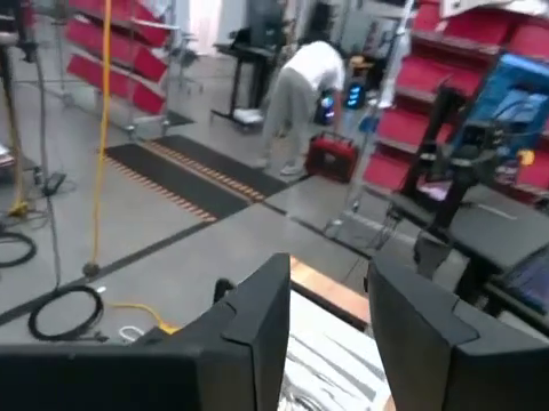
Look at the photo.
Q1. Is the spot at pixel 265,202 less than 6.2 m out from the lens?
A: Yes
B: No
A1. A

Q2. Is the spot at pixel 238,143 less than 1.9 m out from the lens?
A: No
B: Yes
A2. A

Q3. Is the spot at pixel 451,122 less than 2 m out from the lens?
A: No
B: Yes
A3. B

Q4. Is the spot at pixel 260,332 less than 0.03 m out from the lens?
A: No
B: Yes
A4. A

Q5. Is the spot at pixel 547,144 less than 1.9 m out from the lens?
A: No
B: Yes
A5. A

